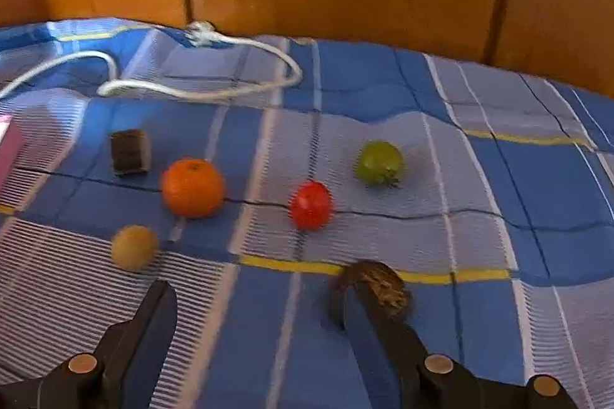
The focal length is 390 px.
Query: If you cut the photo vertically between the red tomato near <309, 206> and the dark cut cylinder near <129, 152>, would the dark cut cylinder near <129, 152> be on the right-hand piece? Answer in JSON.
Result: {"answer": "no"}
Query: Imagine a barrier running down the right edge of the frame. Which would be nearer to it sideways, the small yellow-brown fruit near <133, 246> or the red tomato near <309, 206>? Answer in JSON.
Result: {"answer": "the red tomato"}
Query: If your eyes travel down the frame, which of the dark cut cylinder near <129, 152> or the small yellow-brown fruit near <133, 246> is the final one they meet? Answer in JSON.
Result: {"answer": "the small yellow-brown fruit"}
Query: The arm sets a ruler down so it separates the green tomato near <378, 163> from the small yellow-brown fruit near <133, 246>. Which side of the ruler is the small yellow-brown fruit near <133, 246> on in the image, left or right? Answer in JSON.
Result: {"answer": "left"}
